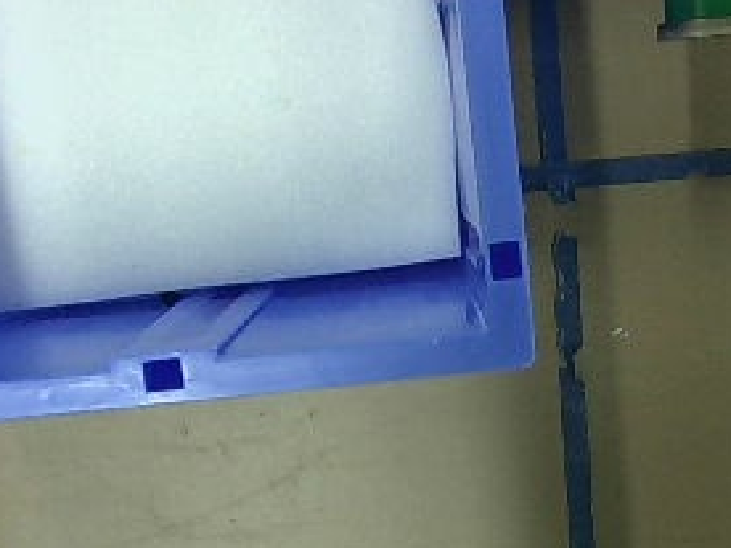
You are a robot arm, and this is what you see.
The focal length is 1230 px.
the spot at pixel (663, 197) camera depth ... 45.6cm
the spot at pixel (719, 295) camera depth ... 45.8cm
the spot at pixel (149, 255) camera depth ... 43.7cm
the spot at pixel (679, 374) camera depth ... 46.3cm
